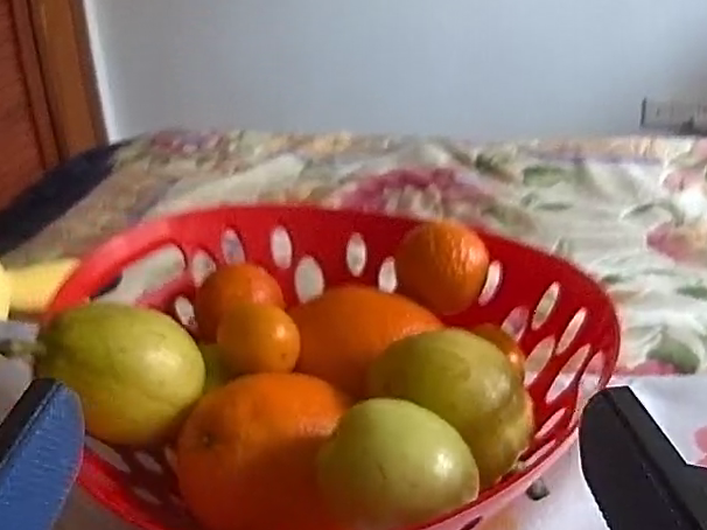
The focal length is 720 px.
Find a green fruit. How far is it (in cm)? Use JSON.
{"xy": [392, 465], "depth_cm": 20.9}
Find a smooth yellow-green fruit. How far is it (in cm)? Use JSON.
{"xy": [456, 375], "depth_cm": 25.3}
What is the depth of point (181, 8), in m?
2.220
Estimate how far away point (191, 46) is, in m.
2.269
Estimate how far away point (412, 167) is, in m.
1.295
